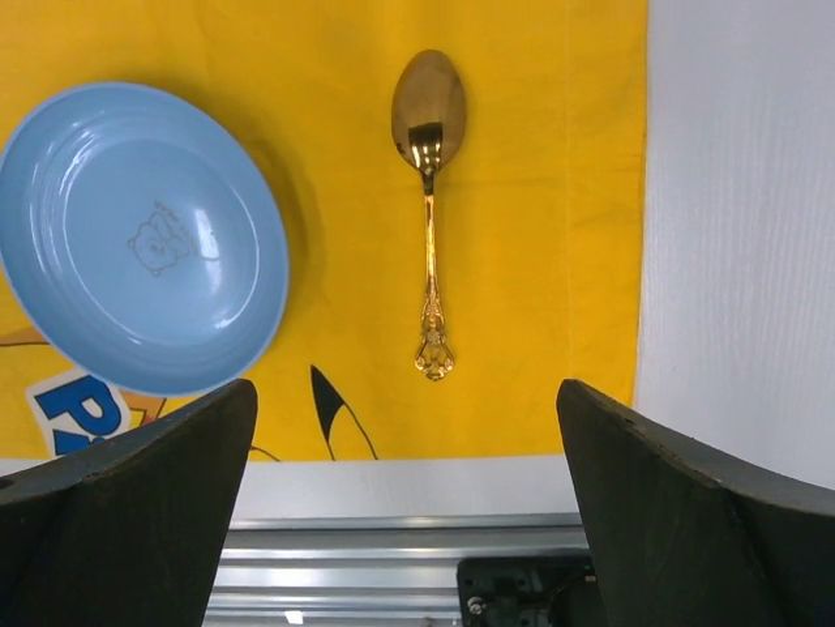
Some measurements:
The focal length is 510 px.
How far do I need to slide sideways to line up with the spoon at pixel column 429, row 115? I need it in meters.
0.011 m right
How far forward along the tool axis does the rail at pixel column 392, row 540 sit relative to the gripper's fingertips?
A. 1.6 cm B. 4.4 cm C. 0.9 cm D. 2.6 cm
B.
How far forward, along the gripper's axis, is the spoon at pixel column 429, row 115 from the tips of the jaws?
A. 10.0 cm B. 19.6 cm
B.
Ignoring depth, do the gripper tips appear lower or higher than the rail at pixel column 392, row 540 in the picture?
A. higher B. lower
A.
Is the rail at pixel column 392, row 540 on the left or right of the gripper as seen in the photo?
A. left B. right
A.
